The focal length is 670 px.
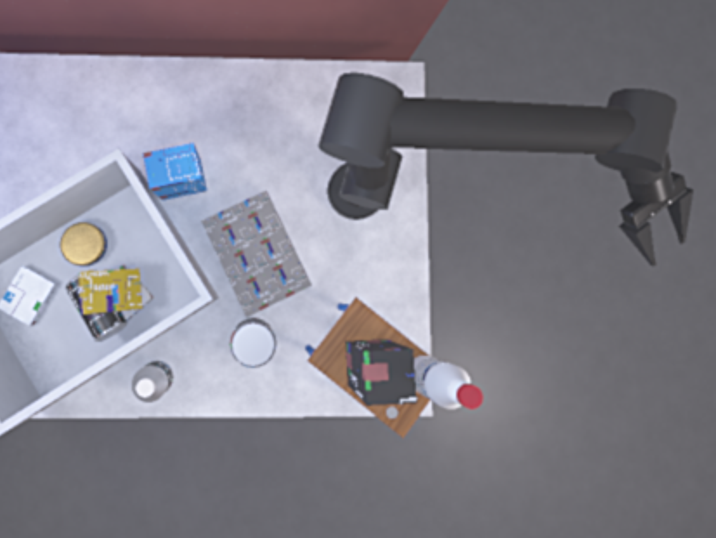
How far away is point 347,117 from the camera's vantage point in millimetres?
827

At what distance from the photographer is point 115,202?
4.226 feet

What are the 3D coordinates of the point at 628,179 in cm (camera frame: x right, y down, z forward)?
(39.9, -13.7, 103.5)

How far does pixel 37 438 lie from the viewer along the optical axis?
2031mm

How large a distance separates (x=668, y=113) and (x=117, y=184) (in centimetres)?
93.2

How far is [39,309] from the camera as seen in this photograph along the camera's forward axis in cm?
123.6

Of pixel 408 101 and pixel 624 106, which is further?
pixel 624 106

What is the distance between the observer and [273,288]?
131.0cm

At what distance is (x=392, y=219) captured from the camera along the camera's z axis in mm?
1376

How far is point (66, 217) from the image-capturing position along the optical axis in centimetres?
123.2

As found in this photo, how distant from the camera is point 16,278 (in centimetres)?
122.9

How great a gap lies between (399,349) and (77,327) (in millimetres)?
698

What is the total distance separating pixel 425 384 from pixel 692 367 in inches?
66.86

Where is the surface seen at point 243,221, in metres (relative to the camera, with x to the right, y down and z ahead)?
(-0.228, -0.096, 1.305)

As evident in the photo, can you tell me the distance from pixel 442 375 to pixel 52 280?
0.786 m
